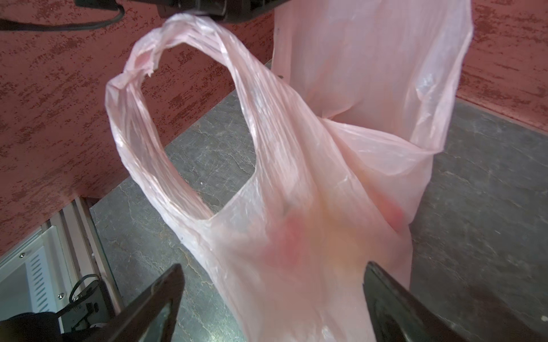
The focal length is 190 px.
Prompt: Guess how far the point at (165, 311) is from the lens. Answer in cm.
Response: It's 7.8 cm away.

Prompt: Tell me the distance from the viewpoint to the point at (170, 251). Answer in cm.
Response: The point at (170, 251) sits about 35.7 cm away.

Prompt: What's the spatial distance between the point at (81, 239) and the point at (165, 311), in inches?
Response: 19.2 in

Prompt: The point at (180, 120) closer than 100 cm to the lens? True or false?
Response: true

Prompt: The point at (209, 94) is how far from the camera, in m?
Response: 0.556 m or so.

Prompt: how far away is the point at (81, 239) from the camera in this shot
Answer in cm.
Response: Approximately 40.3 cm.

